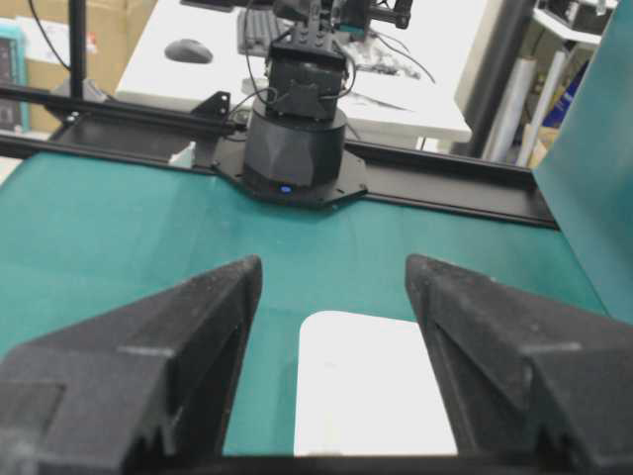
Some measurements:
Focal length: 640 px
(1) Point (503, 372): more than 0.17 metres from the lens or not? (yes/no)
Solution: No.
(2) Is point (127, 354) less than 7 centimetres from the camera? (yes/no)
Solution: No.
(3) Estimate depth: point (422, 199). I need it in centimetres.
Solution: Around 89.2 centimetres.
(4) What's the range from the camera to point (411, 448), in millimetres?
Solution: Around 500 millimetres.
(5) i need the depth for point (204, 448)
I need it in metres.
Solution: Around 0.116 metres.
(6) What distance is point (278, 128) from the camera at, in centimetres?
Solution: Around 77.6 centimetres.
